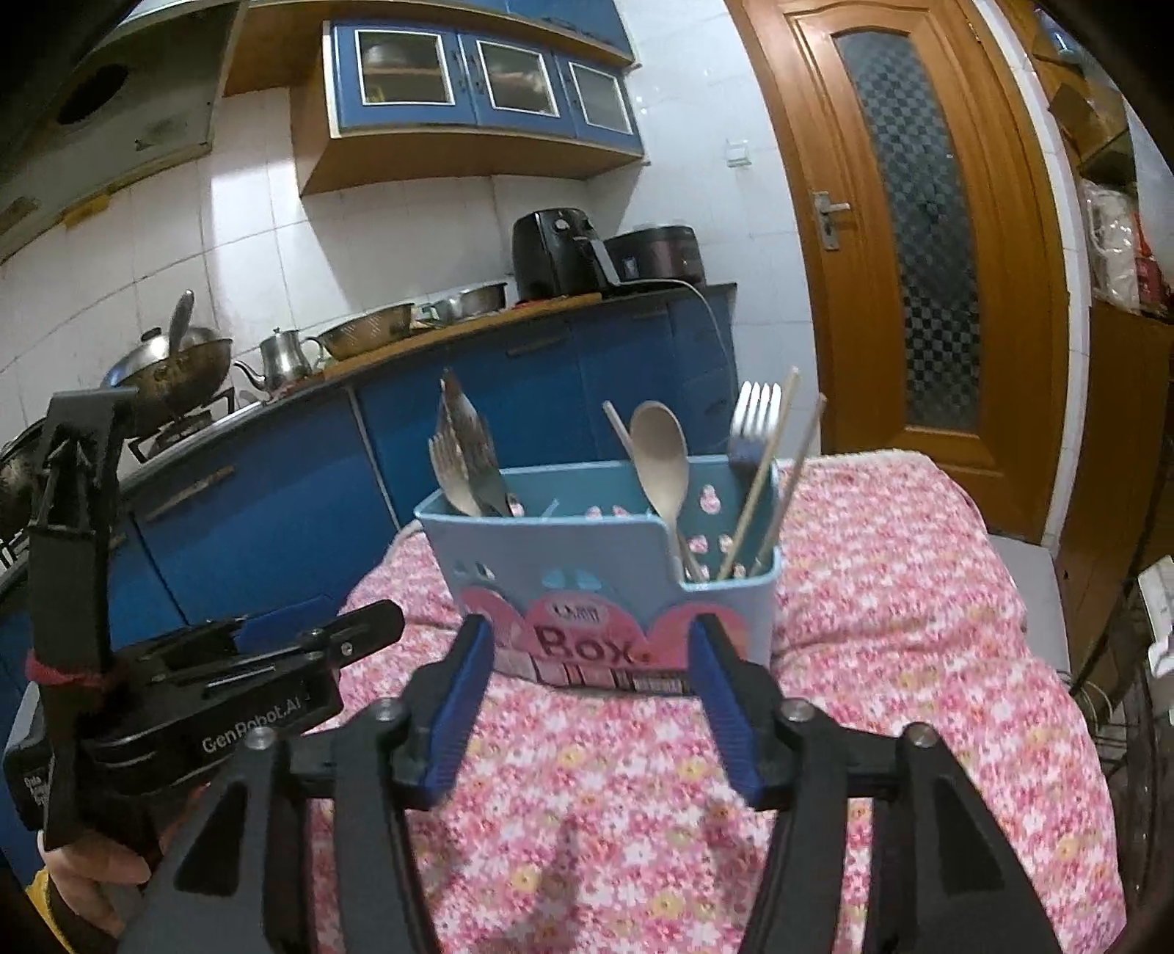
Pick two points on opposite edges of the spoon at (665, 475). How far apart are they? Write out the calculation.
Actual span ≈ 2.6 cm
Opposite edges: (638, 479), (688, 472)
Span in pixels = √((688 − 638)² + (479 − 472)²) = 50 px
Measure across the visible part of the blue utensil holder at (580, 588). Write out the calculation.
Actual span ≈ 12.7 cm
Opposite edges: (593, 687), (601, 462)
Span in pixels = √((601 − 593)² + (687 − 462)²) = 225 px
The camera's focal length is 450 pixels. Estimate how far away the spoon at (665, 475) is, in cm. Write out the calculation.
Distance = focal length × actual span ÷ span in pixels = 450 × 2.6 ÷ 50 = 23.4 cm
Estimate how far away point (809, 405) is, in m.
1.359
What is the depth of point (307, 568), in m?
0.573
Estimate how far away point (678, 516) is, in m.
0.245
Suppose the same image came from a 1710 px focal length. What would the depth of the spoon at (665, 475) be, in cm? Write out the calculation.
Distance = focal length × actual span ÷ span in pixels = 1710 × 2.6 ÷ 50 = 88.9 cm
